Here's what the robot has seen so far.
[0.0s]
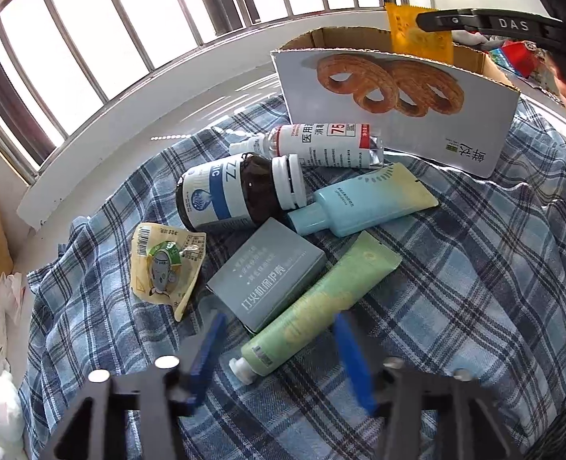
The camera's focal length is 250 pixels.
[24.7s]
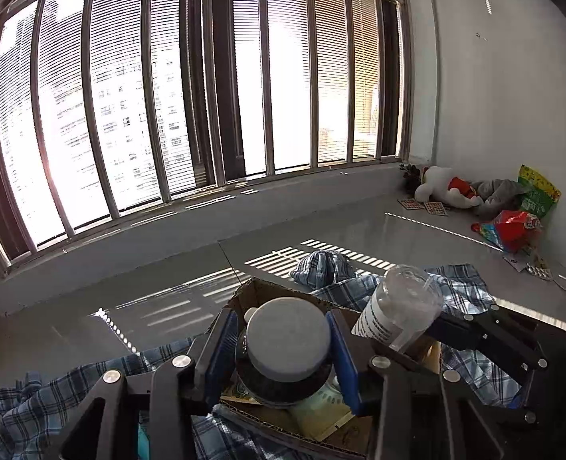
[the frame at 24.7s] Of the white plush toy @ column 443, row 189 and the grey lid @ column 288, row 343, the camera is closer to the grey lid.
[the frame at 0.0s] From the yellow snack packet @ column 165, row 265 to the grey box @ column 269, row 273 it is seven centimetres.
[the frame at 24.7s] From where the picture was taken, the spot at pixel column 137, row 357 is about twenty-five centimetres away.
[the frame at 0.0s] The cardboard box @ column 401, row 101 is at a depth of sixteen centimetres.
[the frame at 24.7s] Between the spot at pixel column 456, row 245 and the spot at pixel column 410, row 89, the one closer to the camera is the spot at pixel column 456, row 245.
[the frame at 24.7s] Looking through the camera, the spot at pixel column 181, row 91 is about thirty-eight centimetres away.
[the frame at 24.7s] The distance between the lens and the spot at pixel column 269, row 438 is eighteen centimetres.
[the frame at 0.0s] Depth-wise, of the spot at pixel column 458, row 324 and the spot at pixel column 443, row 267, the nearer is the spot at pixel column 458, row 324.
